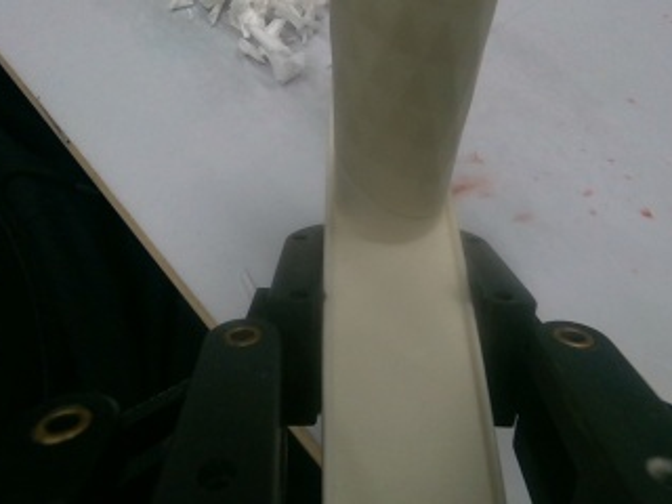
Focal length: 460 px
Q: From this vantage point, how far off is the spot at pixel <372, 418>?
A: 7.2 centimetres
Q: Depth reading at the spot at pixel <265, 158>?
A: 21.9 centimetres
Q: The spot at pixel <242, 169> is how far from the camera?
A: 21.6 centimetres
